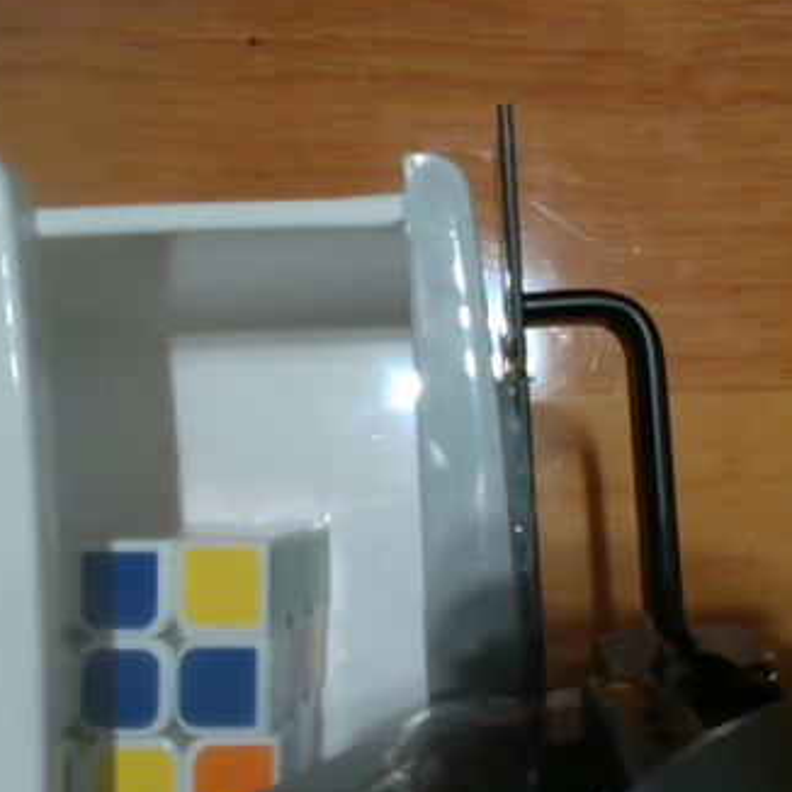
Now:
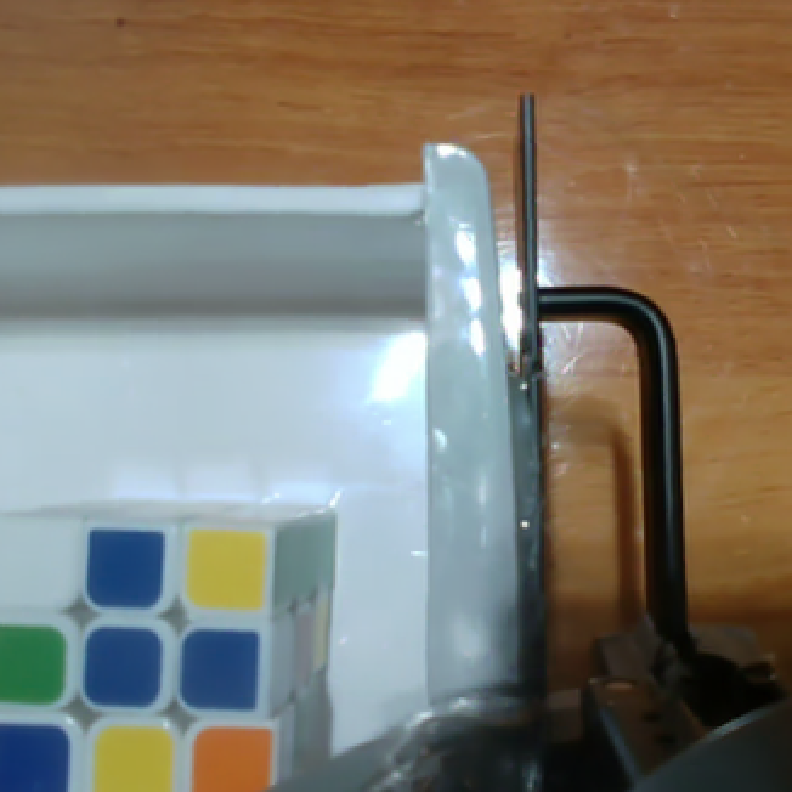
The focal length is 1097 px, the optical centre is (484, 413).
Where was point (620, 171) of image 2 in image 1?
[755, 187]
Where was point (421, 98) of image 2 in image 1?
[554, 116]
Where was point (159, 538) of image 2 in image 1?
moved
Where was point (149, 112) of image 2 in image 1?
[282, 132]
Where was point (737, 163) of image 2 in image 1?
out of view
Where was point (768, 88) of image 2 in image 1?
out of view
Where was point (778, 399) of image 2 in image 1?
out of view
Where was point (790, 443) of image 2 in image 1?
out of view
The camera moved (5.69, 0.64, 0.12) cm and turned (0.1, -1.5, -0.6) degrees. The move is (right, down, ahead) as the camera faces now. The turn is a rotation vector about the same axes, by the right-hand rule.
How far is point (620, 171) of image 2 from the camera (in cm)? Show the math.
Match in image 1: (755, 187)
Lens distortion: small
With the camera's turn undone = (755, 187) rotated by (-0.1, 1.5, 0.6) degrees = (788, 190)
Shift in x = 788 - 620 = 168 px
Pixels from centre = 788 - 484 = 304 px
Depth = (focal length * move right - pixels from centre * move ahead) / shift = (1097 * 5.69 - 304 * 0.12) / 168 = (6241.93 - 36.48) / 168 = 6205.45 / 168 = 36.9 cm
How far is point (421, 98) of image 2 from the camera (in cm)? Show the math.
Match in image 1: (554, 116)
Lens distortion: small
With the camera's turn undone = (554, 116) rotated by (-0.1, 1.5, 0.6) degrees = (586, 118)
Shift in x = 586 - 421 = 165 px
Pixels from centre = 586 - 484 = 102 px
Depth = (focal length * move right - pixels from centre * move ahead) / shift = (1097 * 5.69 - 102 * 0.12) / 165 = (6241.93 - 12.24) / 165 = 6229.69 / 165 = 37.8 cm
